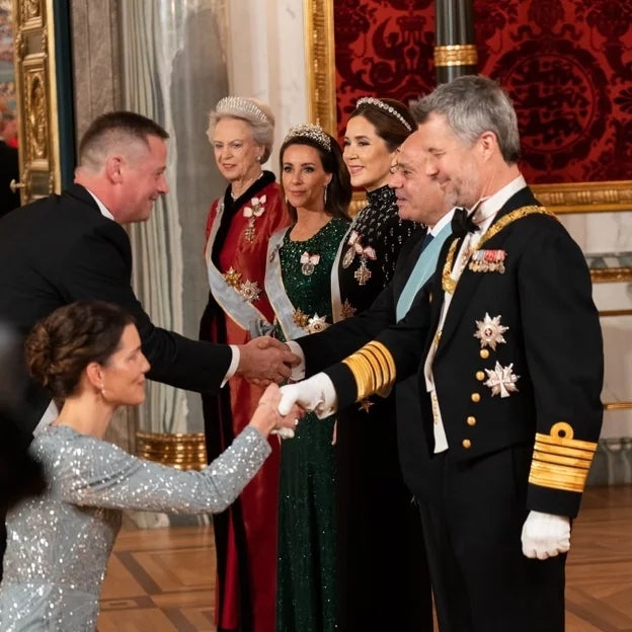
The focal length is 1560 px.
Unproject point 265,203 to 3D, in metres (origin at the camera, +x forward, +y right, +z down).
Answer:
(4.97, -0.16, -0.36)

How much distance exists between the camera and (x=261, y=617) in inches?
184

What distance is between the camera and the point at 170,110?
6.40 metres

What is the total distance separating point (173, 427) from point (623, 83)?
2.56m

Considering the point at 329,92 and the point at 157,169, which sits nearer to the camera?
the point at 157,169

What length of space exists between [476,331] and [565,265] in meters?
0.22

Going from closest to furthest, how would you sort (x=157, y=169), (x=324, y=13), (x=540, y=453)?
(x=540, y=453) < (x=157, y=169) < (x=324, y=13)

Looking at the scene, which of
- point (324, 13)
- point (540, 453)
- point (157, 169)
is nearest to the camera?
point (540, 453)

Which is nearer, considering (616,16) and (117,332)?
(117,332)

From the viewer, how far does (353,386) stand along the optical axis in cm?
331

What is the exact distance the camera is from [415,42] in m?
6.97

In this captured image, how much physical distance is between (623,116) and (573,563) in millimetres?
2356

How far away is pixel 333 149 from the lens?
4.52 metres

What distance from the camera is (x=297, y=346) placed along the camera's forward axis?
3957 mm

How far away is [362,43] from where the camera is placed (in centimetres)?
693

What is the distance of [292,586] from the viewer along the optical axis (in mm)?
4211

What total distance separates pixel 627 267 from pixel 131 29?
2438 millimetres

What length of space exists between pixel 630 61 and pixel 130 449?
9.36ft

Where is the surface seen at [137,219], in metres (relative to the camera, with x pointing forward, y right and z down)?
(3.93, -0.45, -0.24)

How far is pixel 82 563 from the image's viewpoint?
2.93 meters

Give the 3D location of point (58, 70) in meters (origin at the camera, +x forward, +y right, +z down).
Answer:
(7.08, -1.17, -1.12)

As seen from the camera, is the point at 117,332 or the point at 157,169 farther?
the point at 157,169

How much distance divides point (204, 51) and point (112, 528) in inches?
145
